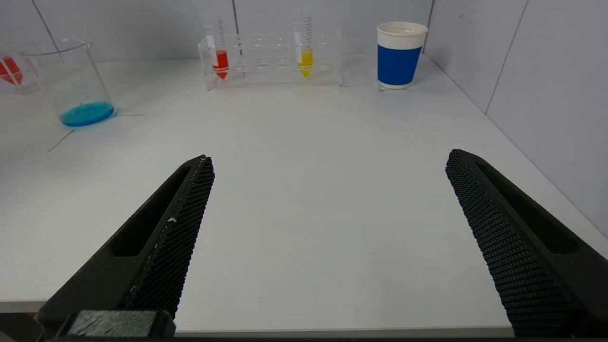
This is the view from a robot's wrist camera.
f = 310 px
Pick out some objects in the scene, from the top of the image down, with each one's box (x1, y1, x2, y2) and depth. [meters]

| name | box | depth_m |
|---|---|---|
| clear centrifuge tube | [294, 5, 314, 78] | 0.491 |
| clear centrifuge tube | [205, 18, 229, 79] | 0.487 |
| blue and white paper cup | [377, 22, 428, 89] | 0.465 |
| clear test tube rack | [198, 31, 343, 90] | 0.620 |
| clear beaker | [21, 39, 114, 127] | 0.403 |

